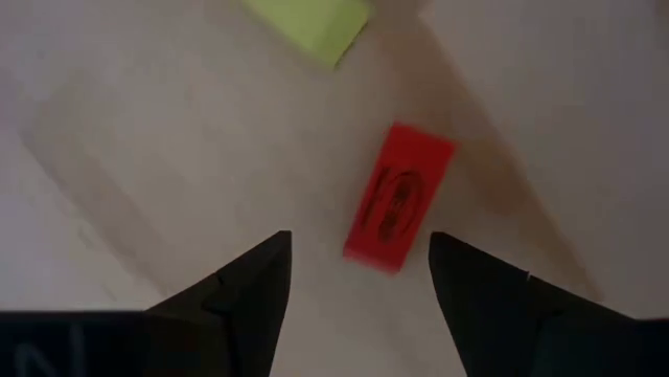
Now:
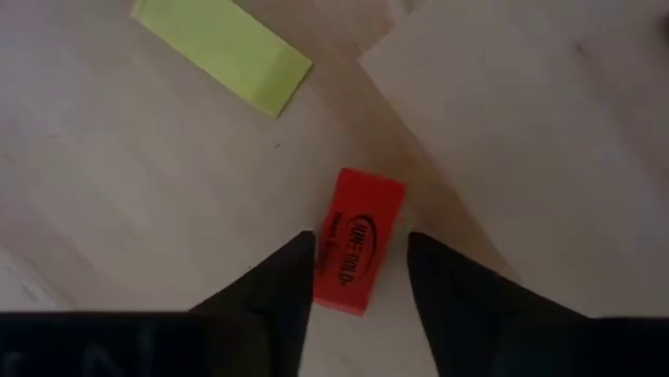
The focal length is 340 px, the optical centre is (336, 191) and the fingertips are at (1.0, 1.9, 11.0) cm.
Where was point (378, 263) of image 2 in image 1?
[420, 221]
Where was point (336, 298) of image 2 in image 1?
[372, 254]
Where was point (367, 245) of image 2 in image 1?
[410, 203]
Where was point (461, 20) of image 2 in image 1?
out of view
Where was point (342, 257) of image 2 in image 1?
[384, 212]
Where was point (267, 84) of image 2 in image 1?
[327, 35]
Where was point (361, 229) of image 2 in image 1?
[405, 186]
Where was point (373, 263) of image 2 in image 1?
[415, 221]
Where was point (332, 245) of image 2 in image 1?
[376, 199]
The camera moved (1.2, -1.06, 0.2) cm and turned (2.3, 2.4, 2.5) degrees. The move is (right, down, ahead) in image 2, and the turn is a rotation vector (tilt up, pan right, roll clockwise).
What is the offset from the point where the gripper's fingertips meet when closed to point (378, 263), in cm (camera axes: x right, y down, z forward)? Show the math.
Same point in image 1: (420, 221)
Lens distortion: small
With the camera's turn undone = (420, 221) rotated by (-2.3, -2.4, -2.5) degrees = (407, 231)
Shift in y = 231 - 263 = -32 px
Pixels from centre = 231 - 191 = 40 px
Depth = (focal length * move down - pixels from centre * move ahead) / shift = (340 * (-1.06) - 40 * 0.2) / (-32) = (-360.4 - 8) / (-32) = -368.4 / (-32) = 11.5 cm
Right of the camera = (x - centre x) * depth / focal length = (378 - 336) * 11.5 / 340 = 1.4 cm
Down from the camera = (y - centre y) * depth / focal length = (263 - 191) * 11.5 / 340 = 2.4 cm
Offset = (right, down, depth) - fingertips = (1.4, 2.4, 11.5) - (1.0, 1.9, 11.0) = (0.4, 0.5, 0.5) cm
Would closing now pinch that exact spot? yes
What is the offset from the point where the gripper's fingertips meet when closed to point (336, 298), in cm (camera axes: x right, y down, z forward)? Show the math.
Same point in image 1: (372, 254)
Lens distortion: small
With the camera's turn undone = (372, 254) rotated by (-2.3, -2.4, -2.5) degrees = (361, 267)
Shift in y = 267 - 298 = -31 px
Pixels from centre = 267 - 191 = 76 px
Depth = (focal length * move down - pixels from centre * move ahead) / shift = (340 * (-1.06) - 76 * 0.2) / (-31) = (-360.4 - 15.2) / (-31) = -375.6 / (-31) = 12.1 cm
Right of the camera = (x - centre x) * depth / focal length = (336 - 336) * 12.1 / 340 = 0.0 cm
Down from the camera = (y - centre y) * depth / focal length = (298 - 191) * 12.1 / 340 = 3.8 cm
Offset = (right, down, depth) - fingertips = (0.0, 3.8, 12.1) - (1.0, 1.9, 11.0) = (-1.0, 1.9, 1.1) cm
Would closing now pinch that exact spot? no
